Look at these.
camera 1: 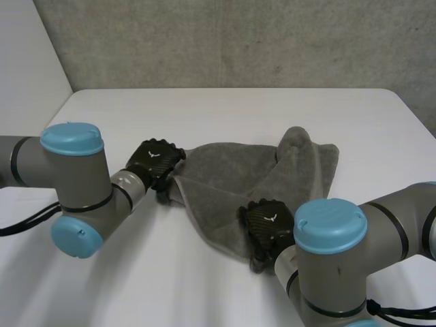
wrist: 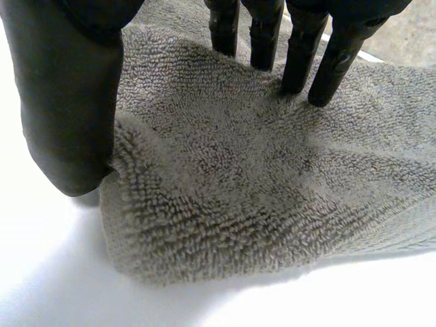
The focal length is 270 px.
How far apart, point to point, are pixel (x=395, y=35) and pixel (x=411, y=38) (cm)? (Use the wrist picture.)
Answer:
approx. 3.2 centimeters
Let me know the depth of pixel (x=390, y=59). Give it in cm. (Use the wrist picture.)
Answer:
approx. 60.6 centimeters
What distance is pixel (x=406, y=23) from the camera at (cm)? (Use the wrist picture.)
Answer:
approx. 56.7 centimeters
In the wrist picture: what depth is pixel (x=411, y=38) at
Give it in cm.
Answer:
approx. 57.0 centimeters
